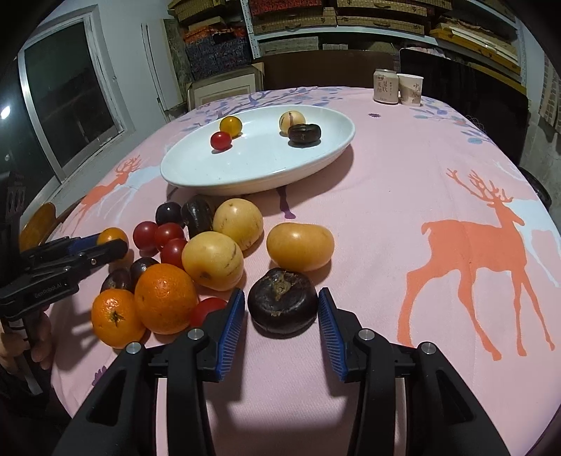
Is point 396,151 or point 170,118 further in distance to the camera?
point 170,118

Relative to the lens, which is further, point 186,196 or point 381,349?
point 186,196

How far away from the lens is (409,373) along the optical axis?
0.199ft

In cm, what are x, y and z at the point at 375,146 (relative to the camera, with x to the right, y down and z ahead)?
(12.9, -12.8, 25.8)

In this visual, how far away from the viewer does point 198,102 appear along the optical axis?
4.312ft

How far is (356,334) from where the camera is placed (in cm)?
7.7

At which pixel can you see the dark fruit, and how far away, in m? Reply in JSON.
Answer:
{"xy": [282, 302], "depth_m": 0.114}

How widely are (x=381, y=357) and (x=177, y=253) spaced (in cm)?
14.4

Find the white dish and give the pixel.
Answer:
(245, 175)

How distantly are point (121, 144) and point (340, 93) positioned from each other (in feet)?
4.412

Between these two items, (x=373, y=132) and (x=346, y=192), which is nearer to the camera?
(x=346, y=192)

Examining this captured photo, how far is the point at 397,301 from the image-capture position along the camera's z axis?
12.1 centimetres

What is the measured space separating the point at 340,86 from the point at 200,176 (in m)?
1.262

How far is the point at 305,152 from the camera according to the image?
9.75 inches

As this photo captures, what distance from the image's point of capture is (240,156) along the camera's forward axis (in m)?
0.269

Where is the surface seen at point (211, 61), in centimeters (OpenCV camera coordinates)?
(-54.6, -137.4, 117.5)

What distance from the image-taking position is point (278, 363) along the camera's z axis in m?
0.109

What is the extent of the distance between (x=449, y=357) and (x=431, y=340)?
0.018 meters

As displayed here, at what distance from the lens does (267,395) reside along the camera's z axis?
9.7cm
